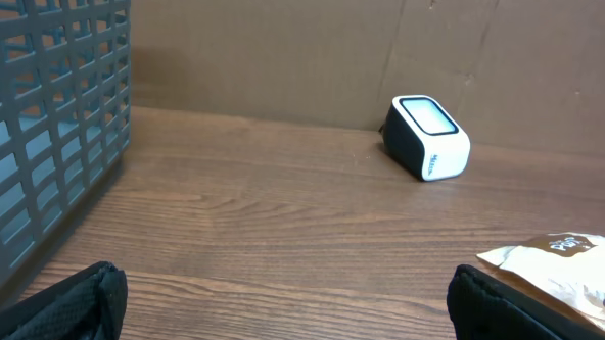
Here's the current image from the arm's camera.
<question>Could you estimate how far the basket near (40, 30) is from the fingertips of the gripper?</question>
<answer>9 in</answer>
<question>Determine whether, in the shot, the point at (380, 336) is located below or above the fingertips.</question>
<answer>Below</answer>
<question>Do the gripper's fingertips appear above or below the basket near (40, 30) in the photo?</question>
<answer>Below</answer>
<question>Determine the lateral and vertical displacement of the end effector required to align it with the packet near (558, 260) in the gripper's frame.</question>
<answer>10 in to the right, 6 in down</answer>
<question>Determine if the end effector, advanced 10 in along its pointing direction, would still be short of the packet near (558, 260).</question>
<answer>Nope</answer>
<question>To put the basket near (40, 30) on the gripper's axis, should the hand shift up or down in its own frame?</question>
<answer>Up</answer>
